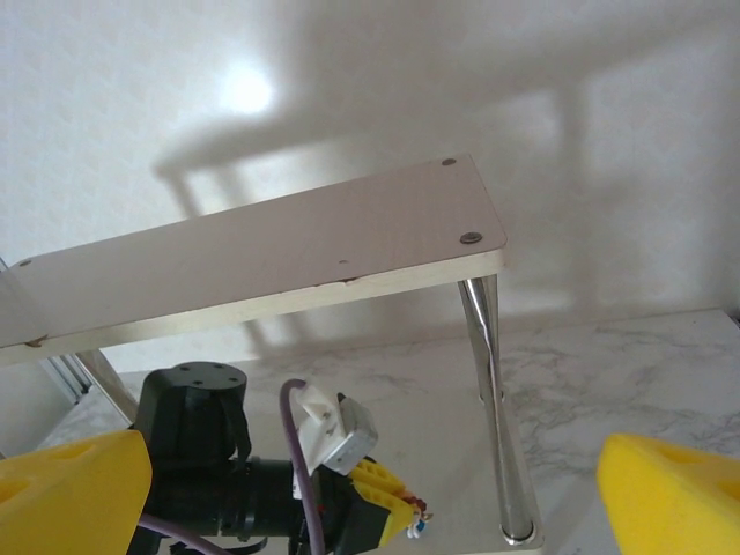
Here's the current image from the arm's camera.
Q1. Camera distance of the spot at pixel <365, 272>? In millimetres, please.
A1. 259 millimetres

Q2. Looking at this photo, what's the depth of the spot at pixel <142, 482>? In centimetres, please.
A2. 9.4 centimetres

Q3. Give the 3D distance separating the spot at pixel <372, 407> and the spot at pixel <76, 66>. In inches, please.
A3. 23.3 inches

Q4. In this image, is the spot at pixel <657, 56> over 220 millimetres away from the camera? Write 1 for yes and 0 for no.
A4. 1

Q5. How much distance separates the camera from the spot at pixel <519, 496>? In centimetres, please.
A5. 36.3 centimetres

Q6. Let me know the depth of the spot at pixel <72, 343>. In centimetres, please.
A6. 30.1 centimetres

